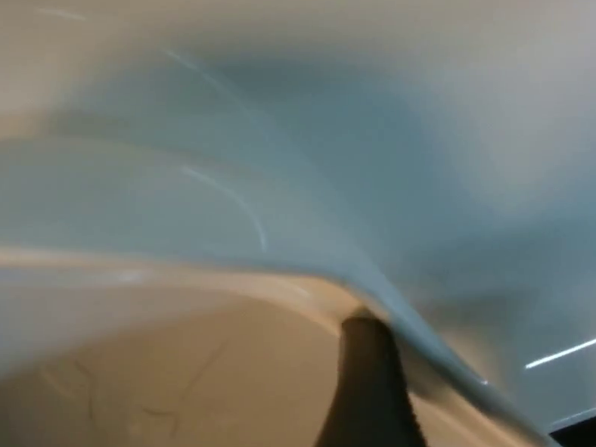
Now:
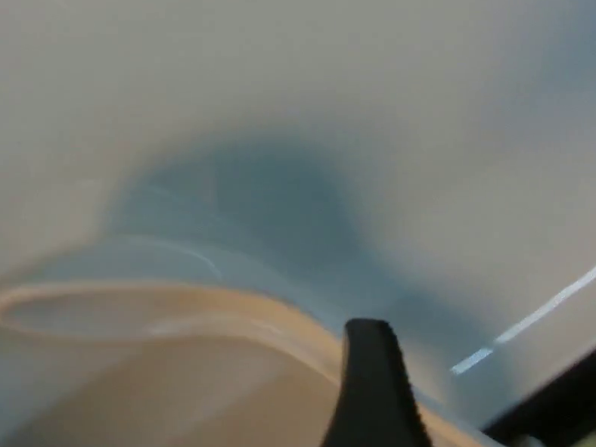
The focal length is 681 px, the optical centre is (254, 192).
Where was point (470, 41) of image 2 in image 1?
out of view
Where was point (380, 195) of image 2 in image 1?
[593, 125]
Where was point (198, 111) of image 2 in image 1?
out of view
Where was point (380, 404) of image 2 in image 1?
on the gripper
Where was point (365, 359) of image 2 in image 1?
on the gripper
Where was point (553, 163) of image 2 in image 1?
out of view
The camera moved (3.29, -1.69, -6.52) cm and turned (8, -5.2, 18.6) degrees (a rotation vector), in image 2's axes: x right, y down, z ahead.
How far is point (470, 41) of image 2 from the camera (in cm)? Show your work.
Match in image 1: out of view, so can't triangulate
Depth: about 17.9 cm
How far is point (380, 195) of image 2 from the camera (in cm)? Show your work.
Match in image 1: (593, 125)
Lens distortion: small
Corrected for the turn = (593, 125) rotated by (-8, 5.2, -18.6) degrees = (641, 100)
Shift in x = 641 - 380 = 261 px
Pixels from centre = 641 - 254 = 387 px
Depth = (focal length * move right - pixels from centre * move ahead) / shift = (681 * 3.29 - 387 * (-6.52)) / 261 = (2240.49 - (-2523.24)) / 261 = 4763.73 / 261 = 18.3 cm
